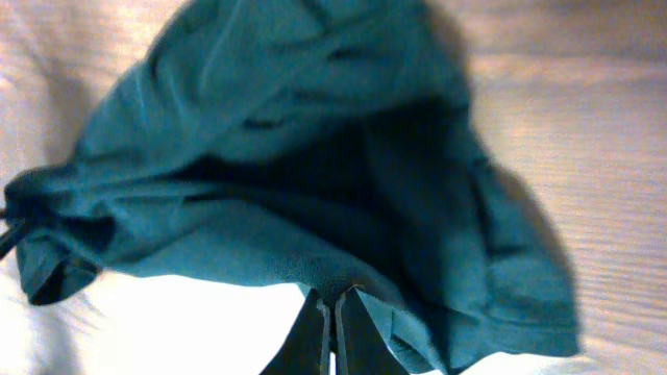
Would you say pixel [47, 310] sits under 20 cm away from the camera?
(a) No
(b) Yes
a
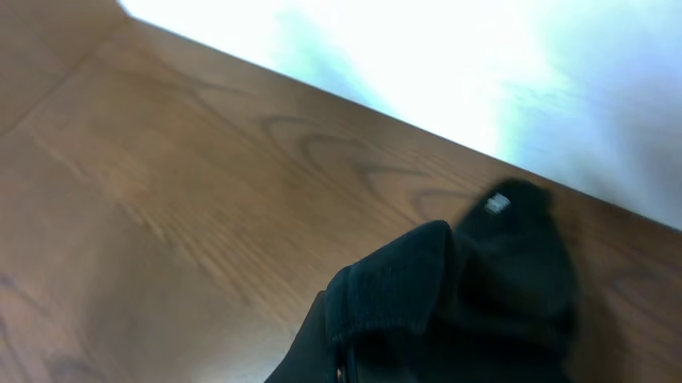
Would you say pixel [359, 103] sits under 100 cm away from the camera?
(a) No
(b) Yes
b
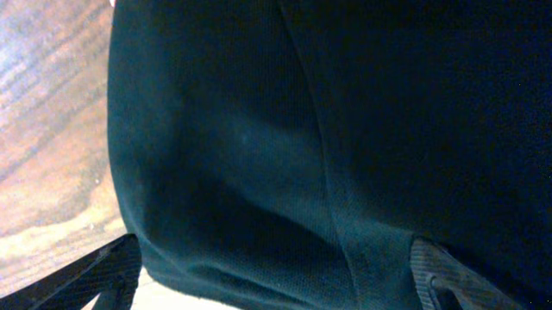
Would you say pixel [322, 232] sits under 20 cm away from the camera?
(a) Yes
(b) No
a
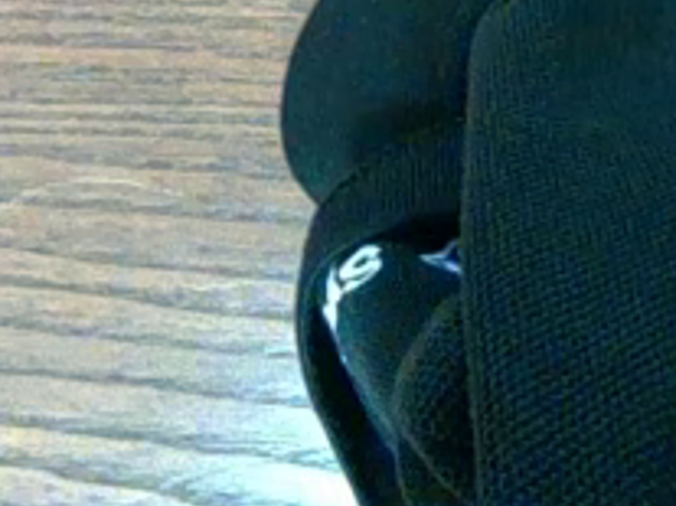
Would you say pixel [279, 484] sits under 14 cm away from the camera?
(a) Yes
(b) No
b
